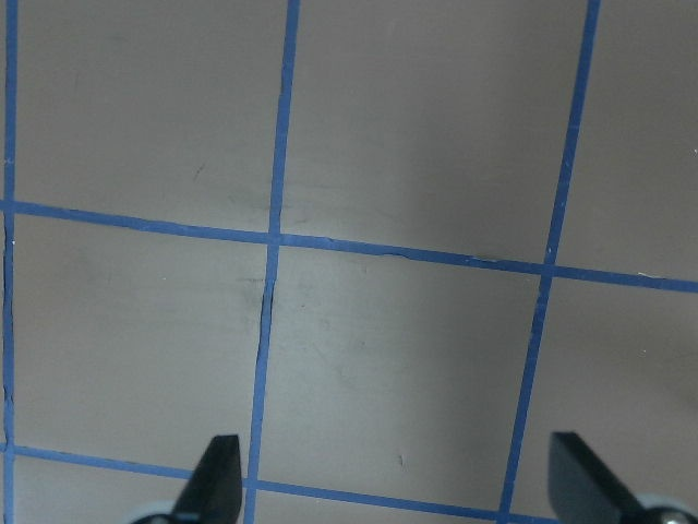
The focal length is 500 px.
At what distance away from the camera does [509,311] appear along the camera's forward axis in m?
0.446

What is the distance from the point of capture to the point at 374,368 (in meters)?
0.461

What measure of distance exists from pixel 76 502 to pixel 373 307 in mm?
357

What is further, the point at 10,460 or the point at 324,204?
the point at 10,460

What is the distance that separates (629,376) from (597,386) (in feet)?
0.098

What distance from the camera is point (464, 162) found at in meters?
0.427

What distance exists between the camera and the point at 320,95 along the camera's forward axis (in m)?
0.425

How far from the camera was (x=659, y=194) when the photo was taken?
42.4cm

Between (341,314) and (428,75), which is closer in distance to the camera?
(428,75)

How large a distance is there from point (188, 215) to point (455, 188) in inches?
9.25

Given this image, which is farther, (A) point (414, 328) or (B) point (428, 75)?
(A) point (414, 328)

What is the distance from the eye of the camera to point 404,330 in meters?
0.453

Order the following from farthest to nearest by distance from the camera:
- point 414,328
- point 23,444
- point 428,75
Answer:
point 23,444 → point 414,328 → point 428,75

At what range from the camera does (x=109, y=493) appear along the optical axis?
1.623 ft

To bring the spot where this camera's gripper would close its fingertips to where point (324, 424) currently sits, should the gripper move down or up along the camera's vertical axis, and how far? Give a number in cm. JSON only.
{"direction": "down", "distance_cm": 9.4}

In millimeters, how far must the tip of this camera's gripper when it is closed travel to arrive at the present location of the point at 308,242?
299

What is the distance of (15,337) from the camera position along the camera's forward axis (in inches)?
18.61

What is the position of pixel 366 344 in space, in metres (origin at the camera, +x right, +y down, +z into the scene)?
(0.012, 0.076, 0.457)

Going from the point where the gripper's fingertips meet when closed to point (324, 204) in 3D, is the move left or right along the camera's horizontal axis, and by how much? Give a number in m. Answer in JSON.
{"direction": "left", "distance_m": 0.037}

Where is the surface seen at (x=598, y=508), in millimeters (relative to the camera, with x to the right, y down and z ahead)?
(56, 57, 116)

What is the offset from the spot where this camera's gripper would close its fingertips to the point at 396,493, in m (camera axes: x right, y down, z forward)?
(0.029, 0.163, 0.319)

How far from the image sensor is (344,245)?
1.456ft

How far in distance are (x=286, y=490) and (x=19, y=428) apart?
0.267 metres

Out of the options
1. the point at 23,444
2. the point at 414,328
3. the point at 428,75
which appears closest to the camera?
the point at 428,75

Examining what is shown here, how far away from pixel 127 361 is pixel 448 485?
12.74 inches

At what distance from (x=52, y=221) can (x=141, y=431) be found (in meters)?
0.212

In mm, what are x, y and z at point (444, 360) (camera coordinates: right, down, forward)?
(82, 90, 456)
